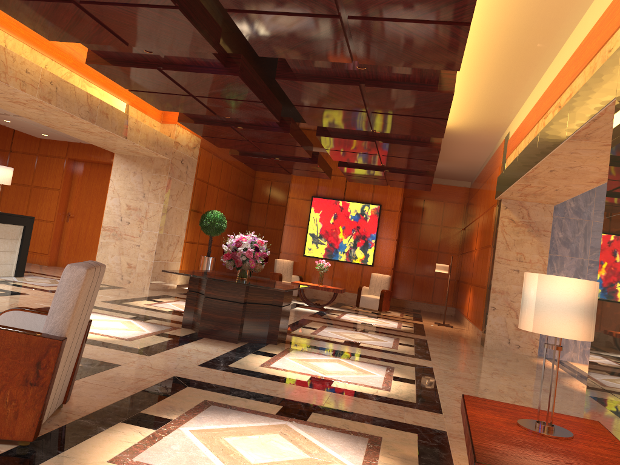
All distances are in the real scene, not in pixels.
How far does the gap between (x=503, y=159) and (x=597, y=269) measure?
2.57 m

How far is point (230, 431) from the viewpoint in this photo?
3526mm

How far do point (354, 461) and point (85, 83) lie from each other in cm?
764

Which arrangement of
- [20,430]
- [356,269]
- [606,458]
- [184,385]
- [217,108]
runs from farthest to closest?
1. [356,269]
2. [217,108]
3. [184,385]
4. [20,430]
5. [606,458]

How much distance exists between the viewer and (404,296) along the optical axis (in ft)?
55.3

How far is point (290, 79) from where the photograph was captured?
21.5ft

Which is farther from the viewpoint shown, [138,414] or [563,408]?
[563,408]

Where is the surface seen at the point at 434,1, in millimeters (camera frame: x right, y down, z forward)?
(970, -1794, 4103)

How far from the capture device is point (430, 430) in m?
4.21

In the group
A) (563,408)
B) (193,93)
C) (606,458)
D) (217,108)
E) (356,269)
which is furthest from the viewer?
(356,269)

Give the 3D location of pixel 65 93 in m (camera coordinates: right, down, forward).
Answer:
(-3.53, -2.01, 7.67)

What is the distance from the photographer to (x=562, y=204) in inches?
387

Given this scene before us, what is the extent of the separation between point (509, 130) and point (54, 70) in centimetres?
788

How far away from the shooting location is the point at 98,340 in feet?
18.5

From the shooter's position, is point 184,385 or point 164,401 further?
point 184,385

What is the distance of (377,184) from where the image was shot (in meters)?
14.1

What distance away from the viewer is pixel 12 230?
9753 millimetres

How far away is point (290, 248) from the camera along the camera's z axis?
50.5ft

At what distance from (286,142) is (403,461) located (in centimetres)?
770

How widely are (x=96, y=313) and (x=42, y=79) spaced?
3.25 metres

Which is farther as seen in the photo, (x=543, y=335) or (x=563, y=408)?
(x=543, y=335)

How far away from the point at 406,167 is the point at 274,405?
25.3 feet

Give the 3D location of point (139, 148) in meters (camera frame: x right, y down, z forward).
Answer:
(-3.27, -1.61, 10.23)
